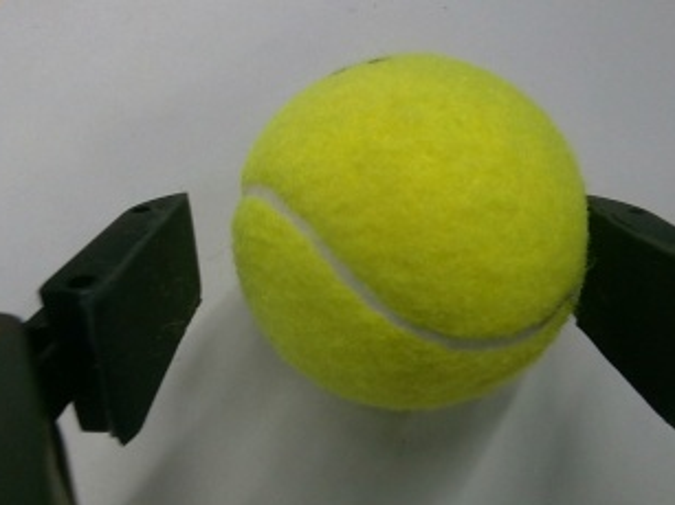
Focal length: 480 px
Prompt: Width across the yellow tennis ball at pixel x=412, y=231, please. In inches, please. A rough figure will do.
Response: 2

